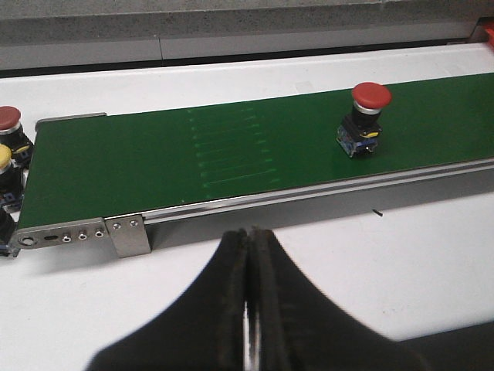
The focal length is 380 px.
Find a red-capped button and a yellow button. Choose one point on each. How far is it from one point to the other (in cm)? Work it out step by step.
Red-capped button: pixel (373, 96), depth ≈ 38.4 cm
Yellow button: pixel (5, 154), depth ≈ 39.6 cm
Difference in the image plane ≈ 38.2 cm
Depth difference = 39.6 − 38.4 = 1.2 cm
Distance = √(difference in the image plane² + depth difference²) = √(38.2² + 1.2²) = 38.2 cm
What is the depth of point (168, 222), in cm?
43.1
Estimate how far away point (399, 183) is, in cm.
41.9
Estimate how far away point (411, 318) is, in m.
0.37
